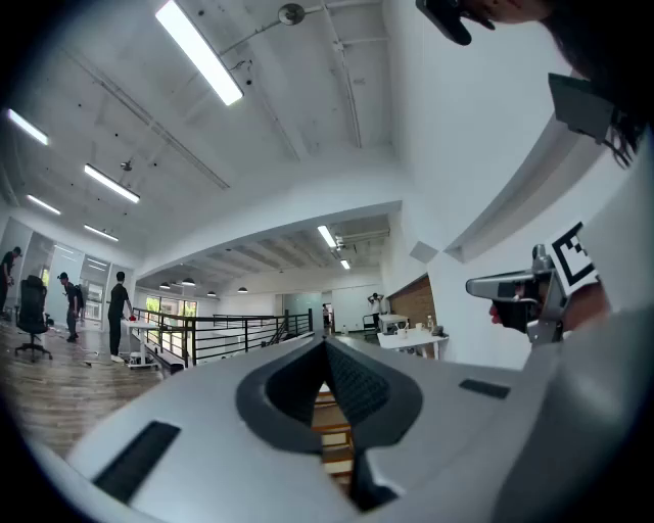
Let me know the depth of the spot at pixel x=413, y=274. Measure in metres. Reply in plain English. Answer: The distance from the camera to the spot at pixel x=413, y=274 is 2.178 m.
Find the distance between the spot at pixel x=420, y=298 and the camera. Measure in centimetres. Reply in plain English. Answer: In camera coordinates, the spot at pixel x=420, y=298 has a depth of 237.7 cm.
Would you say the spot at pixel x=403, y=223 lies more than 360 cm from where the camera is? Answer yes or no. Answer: no
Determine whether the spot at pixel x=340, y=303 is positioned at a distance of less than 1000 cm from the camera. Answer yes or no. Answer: yes
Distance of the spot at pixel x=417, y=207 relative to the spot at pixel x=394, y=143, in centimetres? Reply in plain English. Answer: The estimated distance from the spot at pixel x=417, y=207 to the spot at pixel x=394, y=143 is 105.3 cm.
